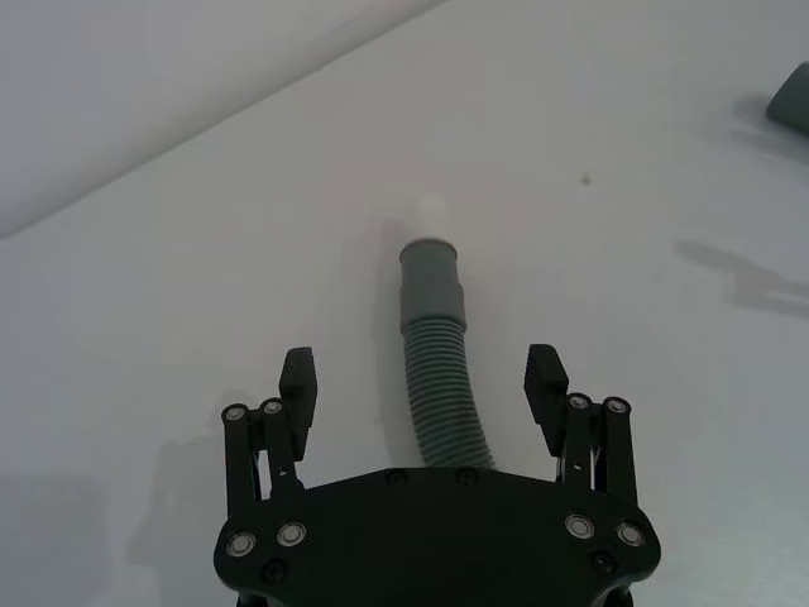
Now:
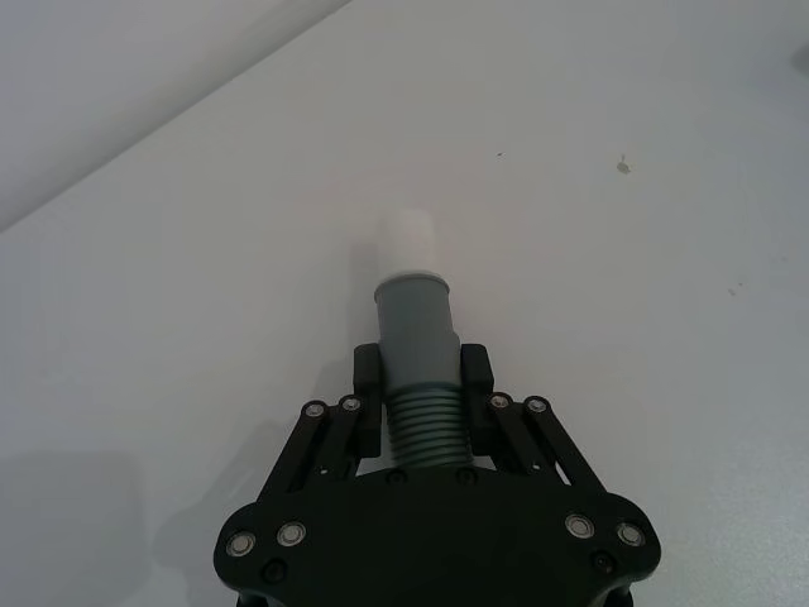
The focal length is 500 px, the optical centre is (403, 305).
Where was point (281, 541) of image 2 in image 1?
on the gripper
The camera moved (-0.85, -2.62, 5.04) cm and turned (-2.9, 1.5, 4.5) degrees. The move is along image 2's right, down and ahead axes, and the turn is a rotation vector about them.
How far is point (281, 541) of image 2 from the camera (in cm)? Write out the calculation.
In image 1: it moves with the camera, so can't triangulate
Depth by eye ≈ 9.1 cm
